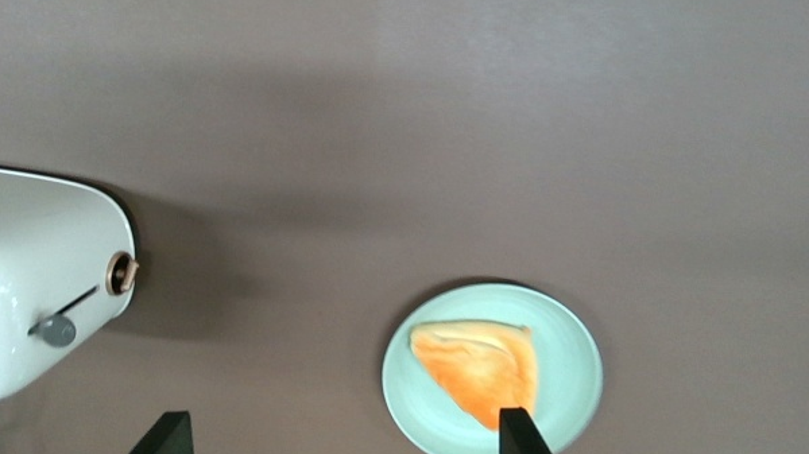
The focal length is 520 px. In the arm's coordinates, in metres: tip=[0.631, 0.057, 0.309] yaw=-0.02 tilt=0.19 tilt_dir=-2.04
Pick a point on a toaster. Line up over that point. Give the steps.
Toaster: pixel (14, 280)
Going straight down, the gripper lands at: (403, 181)
Offset right in the image ~ -0.247 m
Offset up in the image ~ -0.034 m
Image right, in the arm's axes = (cos(yaw), sin(yaw)) = (cos(-0.02), sin(-0.02)) = (1.000, -0.020)
Image up, in the arm's axes = (-sin(yaw), cos(yaw)) = (0.020, 1.000)
Move = offset right * image right + offset up * image up = -0.247 * (1.000, -0.020) + (-0.034) * (0.020, 1.000) = (-0.248, -0.029) m
Goal = tip + move = (0.631, 0.057) + (-0.248, -0.029) = (0.383, 0.028) m
Length of the move = sqrt((-0.248)**2 + (-0.029)**2) = 0.250 m
Lined up before moving (within 0.02 m)? 0.250 >= 0.02, so no
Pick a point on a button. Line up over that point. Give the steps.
Button: pixel (61, 330)
Going straight down, the gripper lands at: (403, 181)
Offset right in the image ~ -0.226 m
Offset up in the image ~ -0.072 m
Image right, in the arm's axes = (cos(yaw), sin(yaw)) = (cos(-0.02), sin(-0.02)) = (1.000, -0.020)
Image up, in the arm's axes = (-sin(yaw), cos(yaw)) = (0.020, 1.000)
Move = offset right * image right + offset up * image up = -0.226 * (1.000, -0.020) + (-0.072) * (0.020, 1.000) = (-0.227, -0.067) m
Goal = tip + move = (0.631, 0.057) + (-0.227, -0.067) = (0.404, -0.010) m
Length of the move = sqrt((-0.227)**2 + (-0.067)**2) = 0.237 m
Lined up before moving (within 0.02 m)? 0.237 >= 0.02, so no
